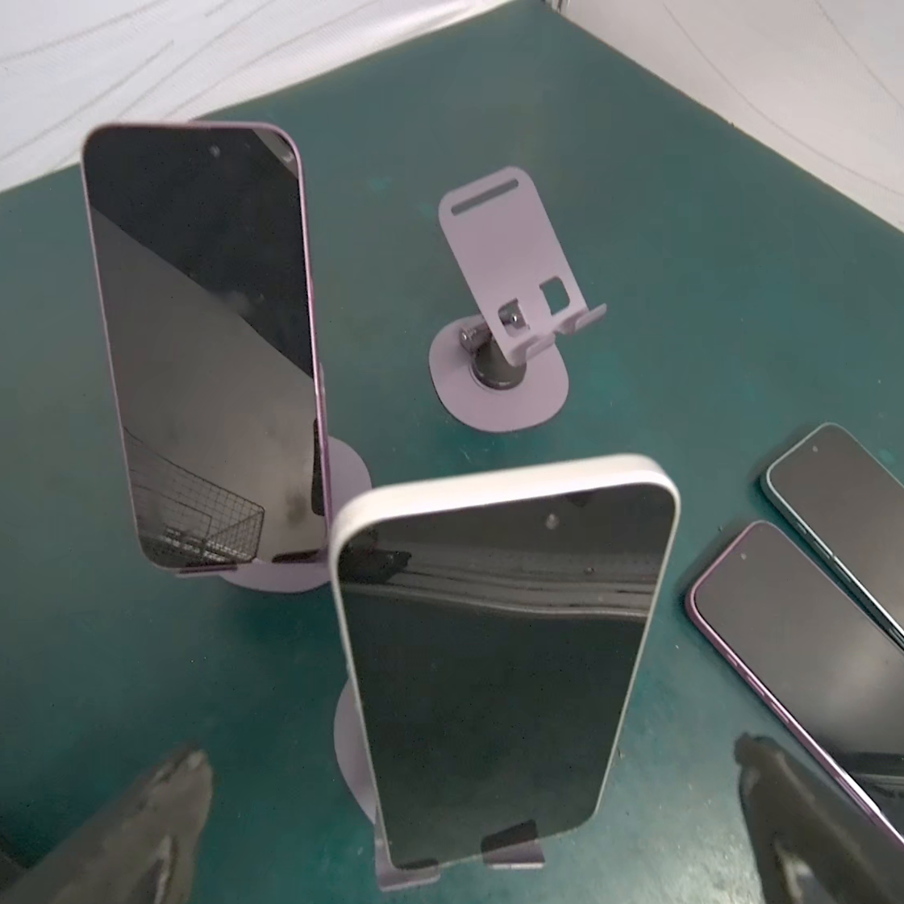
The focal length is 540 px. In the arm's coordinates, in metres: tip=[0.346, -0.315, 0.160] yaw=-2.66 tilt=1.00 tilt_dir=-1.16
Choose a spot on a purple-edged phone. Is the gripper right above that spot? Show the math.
Purple-edged phone: pixel (202, 336)
Where the gripper would land: (443, 788)
Error right in the picture ≈ -0.088 m
Error up in the picture ≈ 0.130 m
Picture right, in the arm's axes = (cos(yaw), sin(yaw)) = (cos(-2.66), sin(-2.66)) = (-0.886, -0.463)
Picture up, in the arm's axes = (-sin(yaw), cos(yaw)) = (0.463, -0.886)
Move = error right * picture right + error up * picture up = -0.088 * (-0.886, -0.463) + 0.130 * (0.463, -0.886) = (0.138, -0.074) m
New position = tip + move = (0.346, -0.315) + (0.138, -0.074) = (0.484, -0.389) m
Distance to move = sqrt(0.138^2 + (-0.074)^2) = 0.157 m
Lined up (within 0.02 m)? 0.157 >= 0.02, so no
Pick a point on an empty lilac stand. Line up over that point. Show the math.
Empty lilac stand: pixel (503, 242)
Where the gripper would land: (443, 788)
Error right in the picture ≈ 0.026 m
Error up in the picture ≈ 0.216 m
Picture right, in the arm's axes = (cos(yaw), sin(yaw)) = (cos(-2.66), sin(-2.66)) = (-0.886, -0.463)
Picture up, in the arm's axes = (-sin(yaw), cos(yaw)) = (0.463, -0.886)
Move = error right * picture right + error up * picture up = 0.026 * (-0.886, -0.463) + 0.216 * (0.463, -0.886) = (0.077, -0.203) m
New position = tip + move = (0.346, -0.315) + (0.077, -0.203) = (0.423, -0.518) m
Distance to move = sqrt(0.077^2 + (-0.203)^2) = 0.217 m
Lined up already (within 0.02 m)? 0.217 >= 0.02, so no
